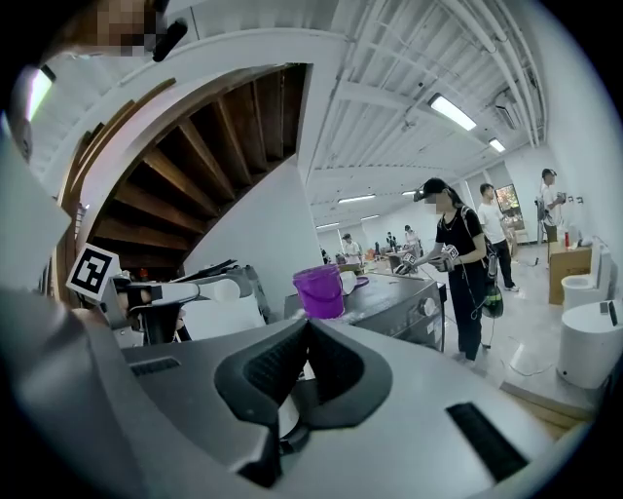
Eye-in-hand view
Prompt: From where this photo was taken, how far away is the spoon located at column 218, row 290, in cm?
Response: 22.4 centimeters

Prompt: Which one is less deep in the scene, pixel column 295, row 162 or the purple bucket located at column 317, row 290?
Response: the purple bucket located at column 317, row 290

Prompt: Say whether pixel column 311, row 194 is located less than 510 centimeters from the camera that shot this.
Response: yes

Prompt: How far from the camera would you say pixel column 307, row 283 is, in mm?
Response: 443 millimeters

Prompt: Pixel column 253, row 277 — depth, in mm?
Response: 1304 millimeters

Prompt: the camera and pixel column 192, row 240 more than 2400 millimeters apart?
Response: no

